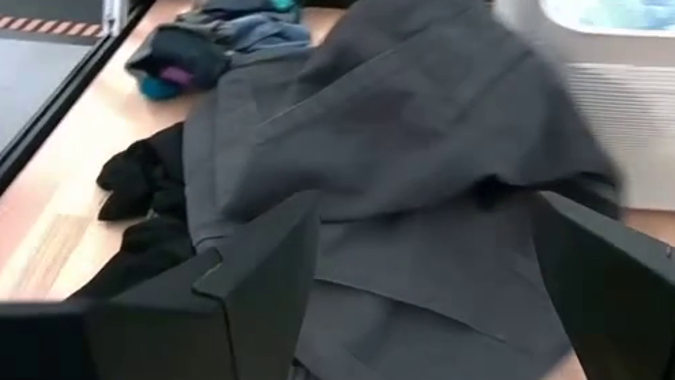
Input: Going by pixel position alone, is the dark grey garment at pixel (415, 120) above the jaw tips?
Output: yes
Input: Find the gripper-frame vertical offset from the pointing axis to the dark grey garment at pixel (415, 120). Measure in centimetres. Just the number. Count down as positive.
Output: 3
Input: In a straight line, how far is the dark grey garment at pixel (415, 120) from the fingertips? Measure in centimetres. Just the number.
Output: 17
